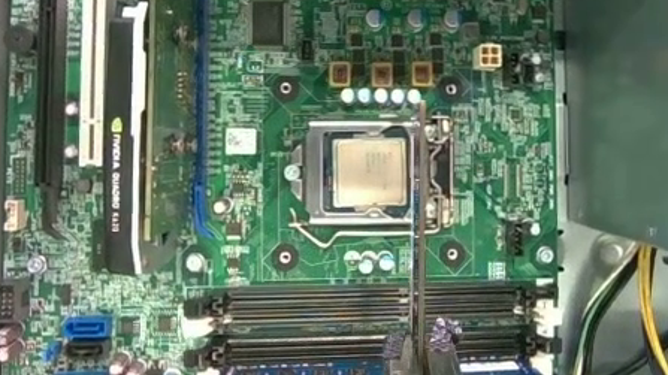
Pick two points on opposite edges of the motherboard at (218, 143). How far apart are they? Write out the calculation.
Real size: about 24.3 cm
Opposite edges: (6, 143), (555, 143)
Apparent size = 555 - 6 = 549 px
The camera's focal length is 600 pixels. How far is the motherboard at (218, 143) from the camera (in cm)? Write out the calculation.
Depth = focal length * real size / apparent size = 600 * 24.3 / 549 = 26.6 cm
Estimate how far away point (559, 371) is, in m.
0.273
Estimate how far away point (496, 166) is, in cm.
27.4
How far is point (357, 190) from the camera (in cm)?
26.1
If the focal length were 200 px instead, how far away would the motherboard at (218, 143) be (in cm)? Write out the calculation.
Depth = focal length * real size / apparent size = 200 * 24.3 / 549 = 8.9 cm
